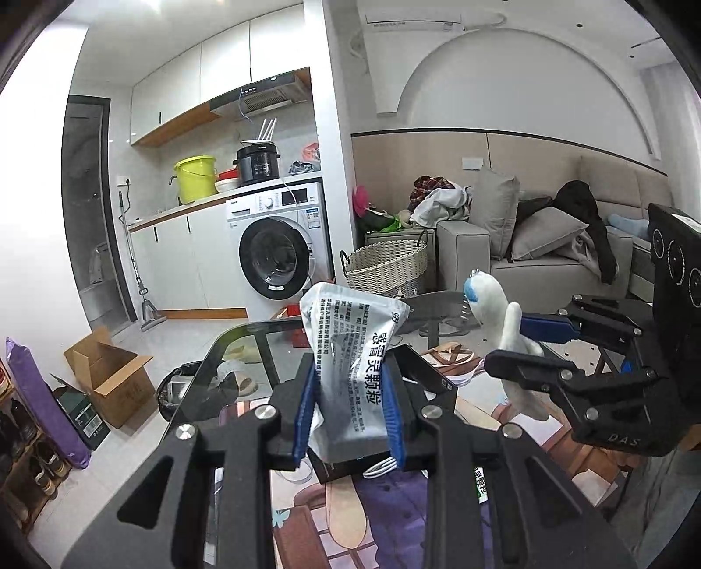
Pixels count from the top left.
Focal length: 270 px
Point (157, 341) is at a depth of 1.573 m.
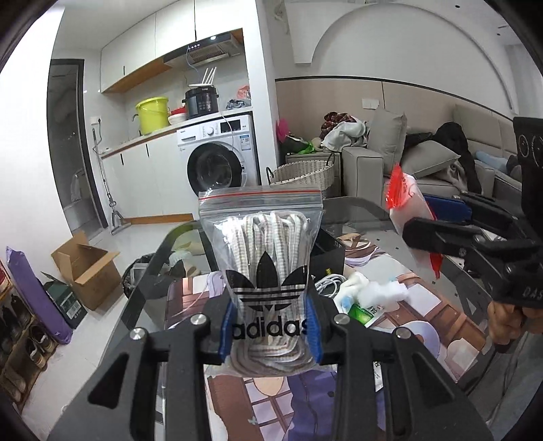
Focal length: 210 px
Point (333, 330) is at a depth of 0.076 m.
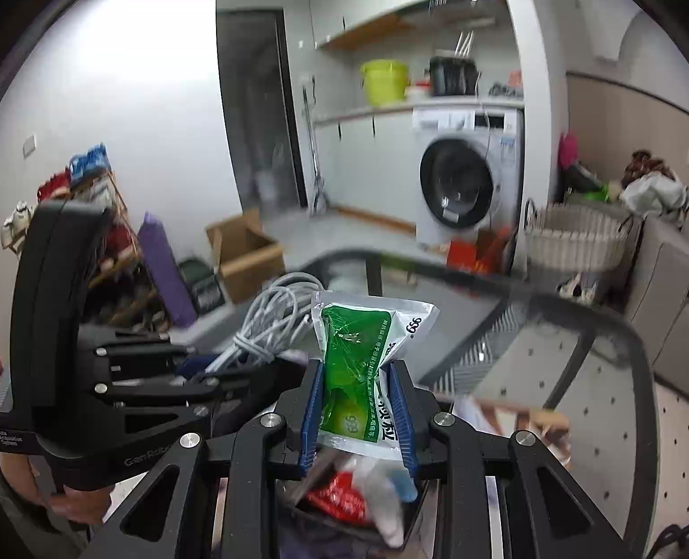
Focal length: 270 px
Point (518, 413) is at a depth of 0.215 m.
